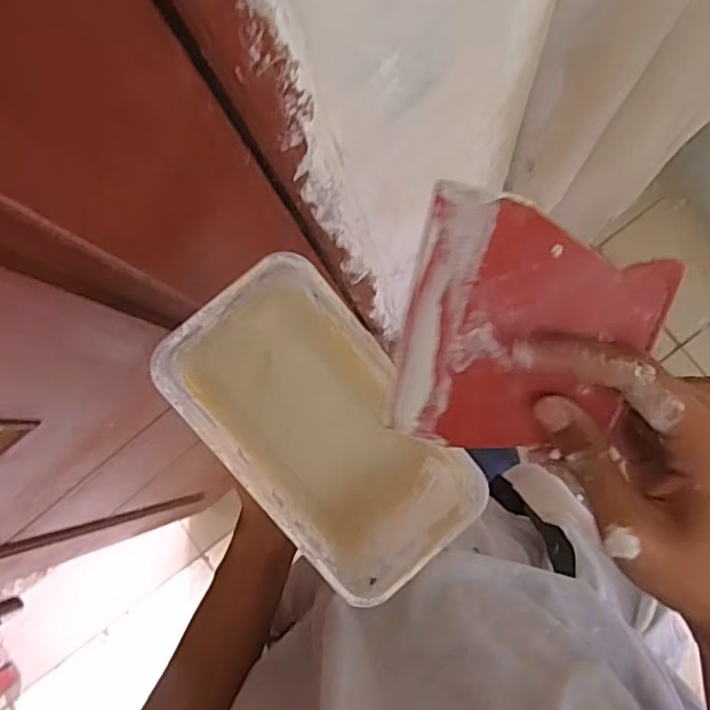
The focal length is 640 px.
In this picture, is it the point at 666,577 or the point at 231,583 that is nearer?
the point at 666,577

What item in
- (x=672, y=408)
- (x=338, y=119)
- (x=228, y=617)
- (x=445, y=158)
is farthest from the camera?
(x=445, y=158)

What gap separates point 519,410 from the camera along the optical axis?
0.973 ft

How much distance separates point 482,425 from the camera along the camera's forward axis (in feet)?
1.011

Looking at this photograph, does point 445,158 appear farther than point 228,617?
Yes

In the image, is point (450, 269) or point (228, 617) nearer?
point (450, 269)

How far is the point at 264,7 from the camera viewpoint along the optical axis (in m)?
0.286

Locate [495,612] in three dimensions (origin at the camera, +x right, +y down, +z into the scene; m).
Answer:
(0.090, 0.165, 0.407)

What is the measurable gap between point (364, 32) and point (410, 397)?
0.662 ft

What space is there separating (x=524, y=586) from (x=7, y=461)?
42.0cm

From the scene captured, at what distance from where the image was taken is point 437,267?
290 millimetres

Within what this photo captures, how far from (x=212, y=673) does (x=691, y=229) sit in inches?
58.51

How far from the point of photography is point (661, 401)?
255 millimetres

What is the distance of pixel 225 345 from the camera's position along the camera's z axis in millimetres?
490

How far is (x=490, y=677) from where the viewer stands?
0.361 metres

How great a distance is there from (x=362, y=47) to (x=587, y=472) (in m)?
0.258

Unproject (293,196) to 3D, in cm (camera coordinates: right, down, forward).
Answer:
(-4.6, -11.8, 47.2)

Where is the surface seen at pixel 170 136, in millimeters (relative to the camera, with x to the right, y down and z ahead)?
(-98, -116, 338)

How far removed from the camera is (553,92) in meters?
0.631

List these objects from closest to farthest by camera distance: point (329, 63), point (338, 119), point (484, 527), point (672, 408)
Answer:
point (672, 408), point (329, 63), point (338, 119), point (484, 527)

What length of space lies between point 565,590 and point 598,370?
0.760 ft

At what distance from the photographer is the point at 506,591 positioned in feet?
1.388
